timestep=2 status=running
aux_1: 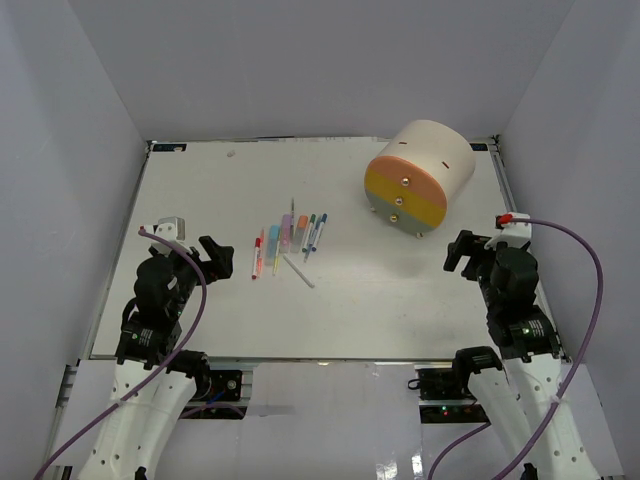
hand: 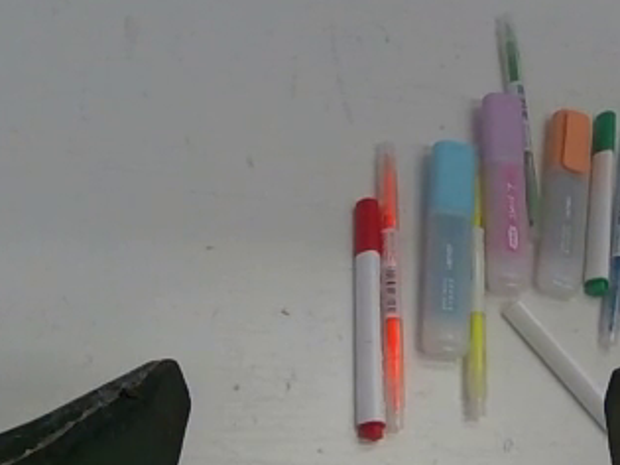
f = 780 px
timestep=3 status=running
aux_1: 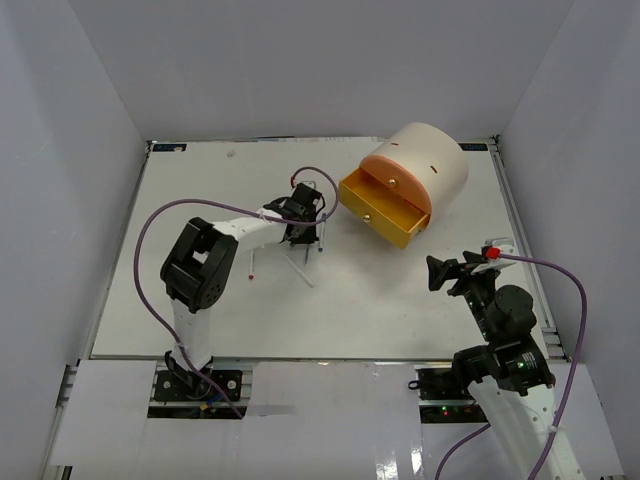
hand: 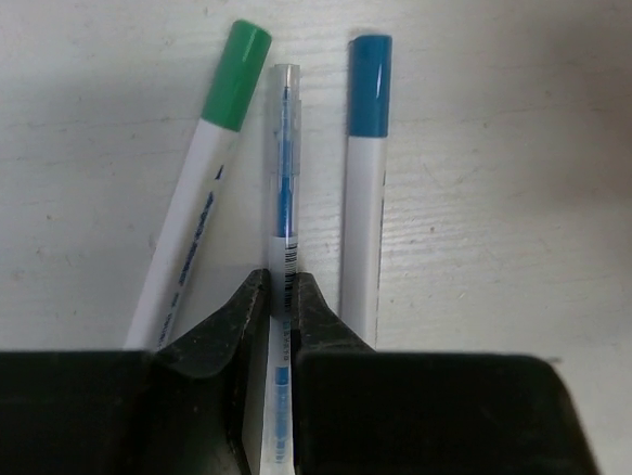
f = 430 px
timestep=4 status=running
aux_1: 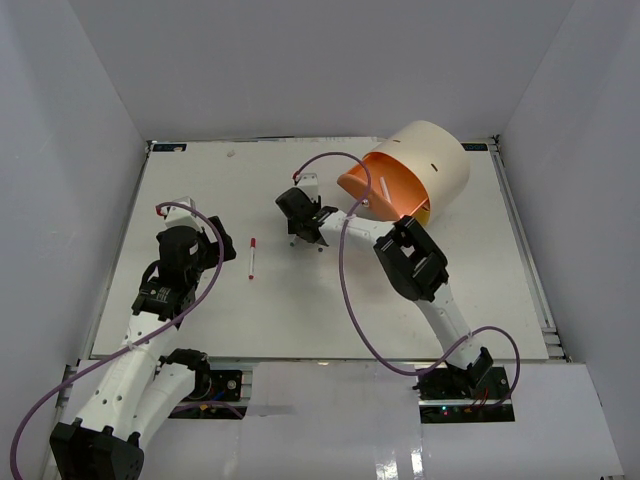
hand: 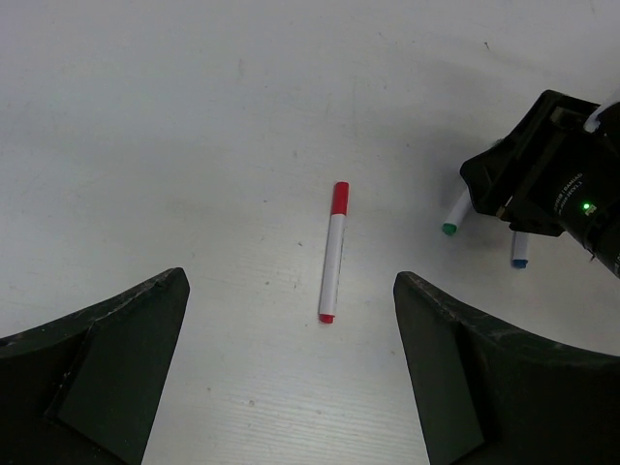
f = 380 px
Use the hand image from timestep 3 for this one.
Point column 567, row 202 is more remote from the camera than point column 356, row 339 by 7.8 centimetres.
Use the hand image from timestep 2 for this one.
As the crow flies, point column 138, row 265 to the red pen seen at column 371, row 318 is 11.1 centimetres.
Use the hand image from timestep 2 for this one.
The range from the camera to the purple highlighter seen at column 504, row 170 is 41.6 centimetres.
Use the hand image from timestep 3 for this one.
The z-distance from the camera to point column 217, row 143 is 13.4 centimetres.
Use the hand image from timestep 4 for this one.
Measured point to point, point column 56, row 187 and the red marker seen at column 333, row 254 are 22.7 centimetres apart.
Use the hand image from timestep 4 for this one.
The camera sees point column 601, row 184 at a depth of 23.2 centimetres.
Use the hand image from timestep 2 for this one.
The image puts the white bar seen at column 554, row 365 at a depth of 38.5 centimetres.
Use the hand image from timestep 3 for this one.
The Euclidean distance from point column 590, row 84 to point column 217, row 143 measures 13.3 centimetres.
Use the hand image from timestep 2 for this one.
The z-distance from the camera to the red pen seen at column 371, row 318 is 37.3 centimetres.
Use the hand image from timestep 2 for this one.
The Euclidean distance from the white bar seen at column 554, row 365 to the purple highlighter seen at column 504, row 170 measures 10.9 centimetres.
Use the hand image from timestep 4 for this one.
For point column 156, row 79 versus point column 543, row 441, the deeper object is point column 156, row 79.
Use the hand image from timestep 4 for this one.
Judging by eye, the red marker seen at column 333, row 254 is 32.6 centimetres from the camera.
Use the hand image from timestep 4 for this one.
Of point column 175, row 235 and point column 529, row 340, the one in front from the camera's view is point column 529, row 340.
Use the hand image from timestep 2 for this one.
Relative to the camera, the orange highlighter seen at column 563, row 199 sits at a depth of 41.8 centimetres.
